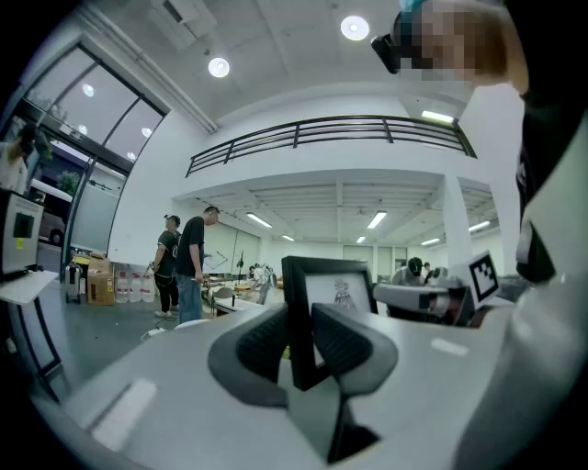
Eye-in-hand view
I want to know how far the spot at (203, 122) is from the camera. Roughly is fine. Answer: 2.91 m
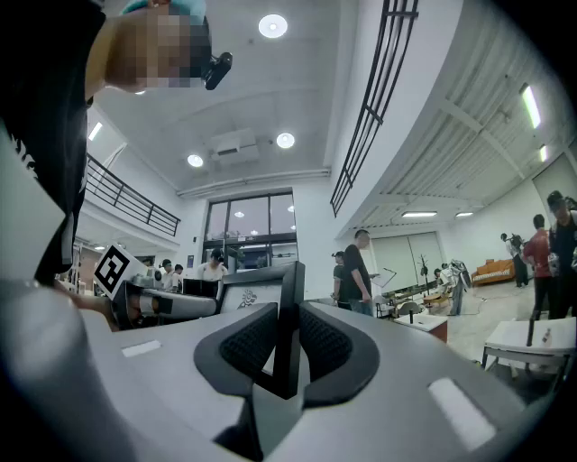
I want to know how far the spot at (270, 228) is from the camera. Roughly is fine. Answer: 4.78 m
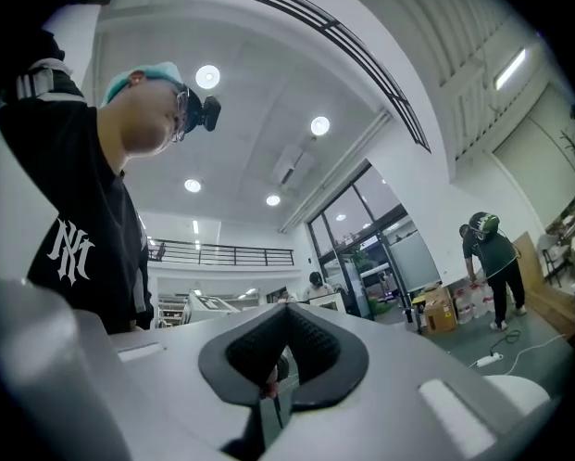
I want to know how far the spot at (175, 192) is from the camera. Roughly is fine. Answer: 4.92 m
